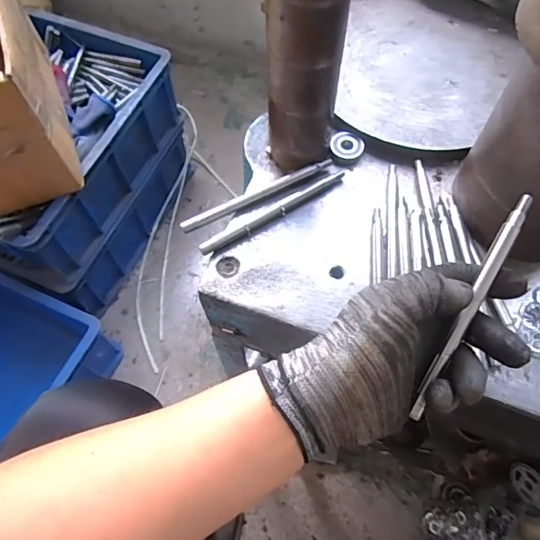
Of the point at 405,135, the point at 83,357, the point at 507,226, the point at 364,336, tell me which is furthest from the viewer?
the point at 83,357

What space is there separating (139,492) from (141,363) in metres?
0.619

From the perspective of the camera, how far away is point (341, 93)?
509mm

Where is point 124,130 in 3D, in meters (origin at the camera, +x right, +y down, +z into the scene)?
(-0.224, -0.217, 0.744)

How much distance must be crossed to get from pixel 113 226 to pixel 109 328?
19.0 cm

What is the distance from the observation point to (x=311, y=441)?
0.276 meters

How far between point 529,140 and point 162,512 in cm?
34.7

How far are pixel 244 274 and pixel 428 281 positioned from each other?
0.204 meters

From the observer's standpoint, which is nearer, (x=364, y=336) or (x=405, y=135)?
(x=364, y=336)

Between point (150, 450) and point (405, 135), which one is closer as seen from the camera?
point (150, 450)

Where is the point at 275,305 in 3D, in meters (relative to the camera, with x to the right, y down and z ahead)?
(0.006, 0.031, 0.429)

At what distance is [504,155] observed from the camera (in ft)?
1.224

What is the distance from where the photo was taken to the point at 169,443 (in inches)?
10.86

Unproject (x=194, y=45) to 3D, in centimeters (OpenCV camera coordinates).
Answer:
(-18.4, -55.3, 117.3)

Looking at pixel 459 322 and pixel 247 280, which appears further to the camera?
pixel 247 280

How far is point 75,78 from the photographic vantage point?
83.6 centimetres

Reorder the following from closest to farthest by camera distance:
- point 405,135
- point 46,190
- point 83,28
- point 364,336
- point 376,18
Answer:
point 364,336 → point 405,135 → point 376,18 → point 46,190 → point 83,28

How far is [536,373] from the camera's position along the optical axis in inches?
15.70

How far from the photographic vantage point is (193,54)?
3.916 ft

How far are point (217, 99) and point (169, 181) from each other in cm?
28.9

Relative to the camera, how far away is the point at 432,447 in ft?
2.323

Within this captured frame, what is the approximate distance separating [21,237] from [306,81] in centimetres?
46.5

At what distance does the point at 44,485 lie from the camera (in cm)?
26.7
